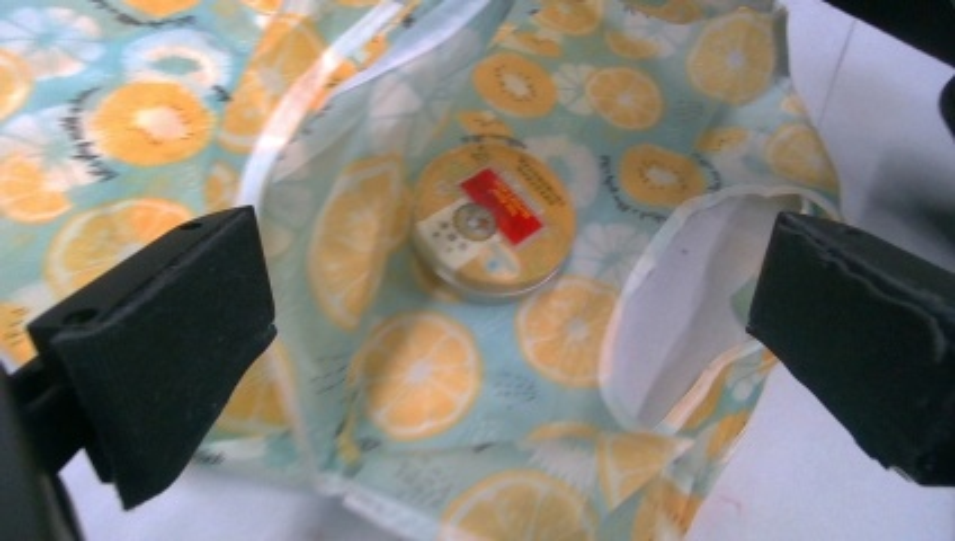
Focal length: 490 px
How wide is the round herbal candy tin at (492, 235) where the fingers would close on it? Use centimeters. 6.7 centimeters.
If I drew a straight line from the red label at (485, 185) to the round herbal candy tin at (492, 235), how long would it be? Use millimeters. 25 millimeters.
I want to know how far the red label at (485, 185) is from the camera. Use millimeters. 211 millimeters.
